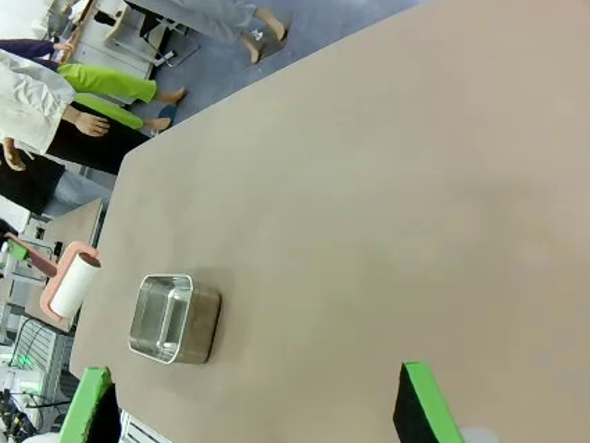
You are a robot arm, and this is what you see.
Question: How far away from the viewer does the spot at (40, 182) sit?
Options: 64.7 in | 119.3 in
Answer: 119.3 in

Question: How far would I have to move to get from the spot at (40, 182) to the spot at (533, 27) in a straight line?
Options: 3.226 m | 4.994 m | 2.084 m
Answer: 3.226 m

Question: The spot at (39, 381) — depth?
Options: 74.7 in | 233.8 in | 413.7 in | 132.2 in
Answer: 74.7 in

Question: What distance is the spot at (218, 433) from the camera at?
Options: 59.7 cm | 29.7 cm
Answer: 59.7 cm

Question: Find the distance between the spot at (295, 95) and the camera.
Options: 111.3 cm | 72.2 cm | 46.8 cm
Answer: 72.2 cm

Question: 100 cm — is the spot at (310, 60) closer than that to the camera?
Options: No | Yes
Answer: Yes

